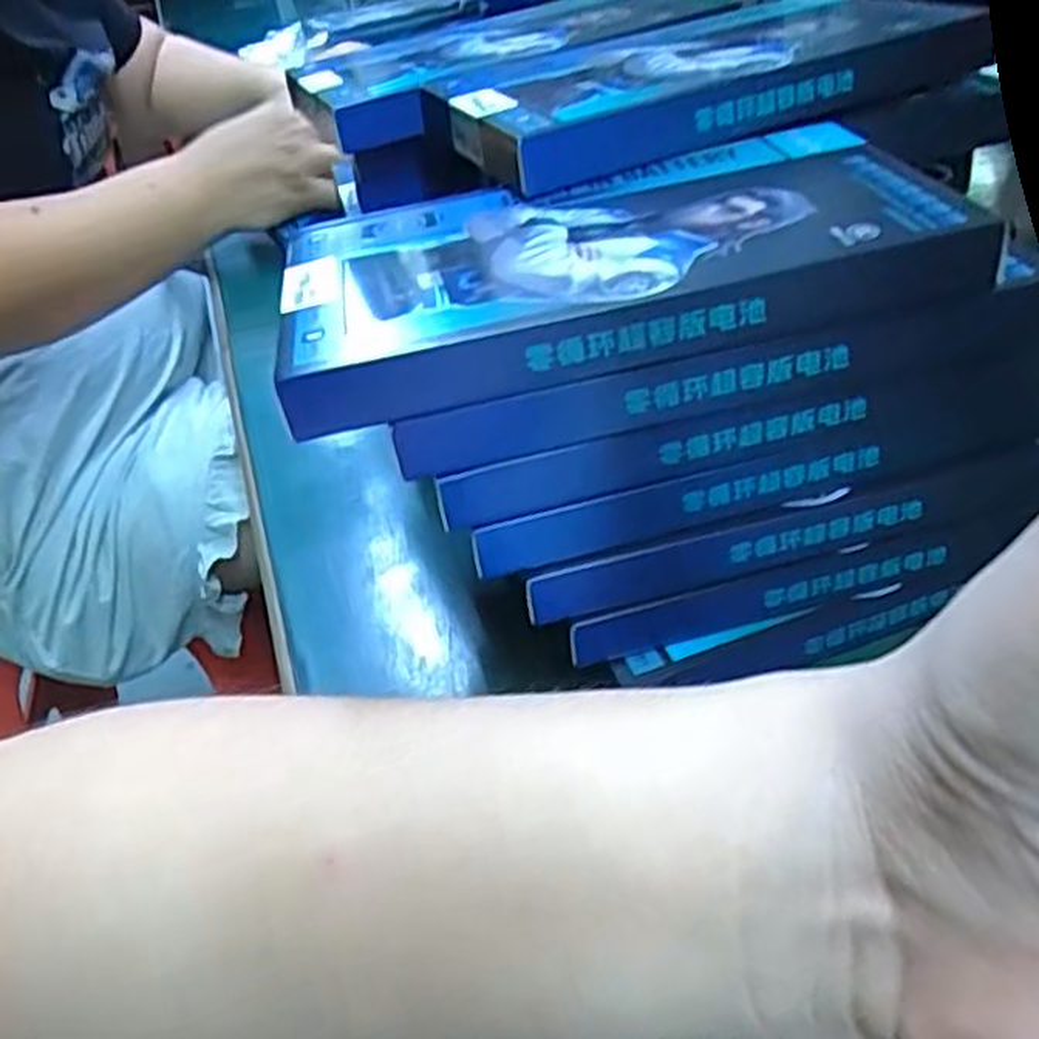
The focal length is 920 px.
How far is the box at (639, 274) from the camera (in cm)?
23.5
